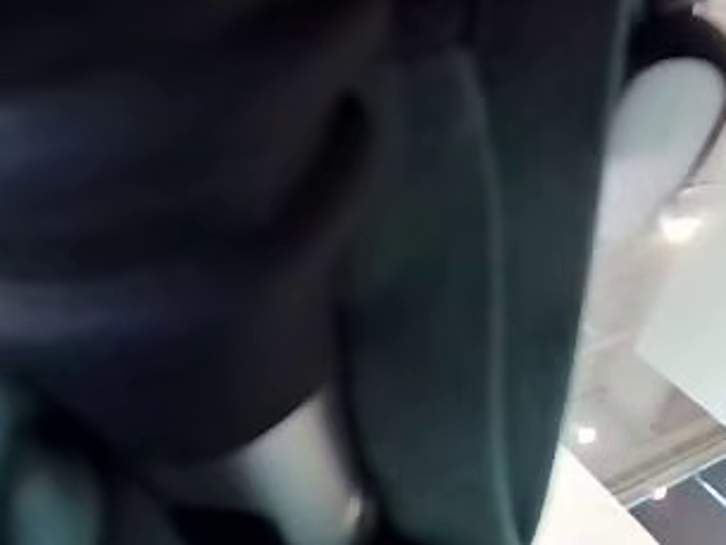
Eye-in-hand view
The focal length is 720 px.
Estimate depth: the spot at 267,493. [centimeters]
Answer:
8.4 cm.
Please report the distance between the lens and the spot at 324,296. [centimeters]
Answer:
7.5 cm.
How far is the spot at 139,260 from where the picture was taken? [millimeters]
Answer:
63 mm.
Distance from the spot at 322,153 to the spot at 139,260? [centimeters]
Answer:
1.9 cm.
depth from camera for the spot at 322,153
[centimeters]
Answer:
6.7 cm.
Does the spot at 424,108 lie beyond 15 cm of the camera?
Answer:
No.
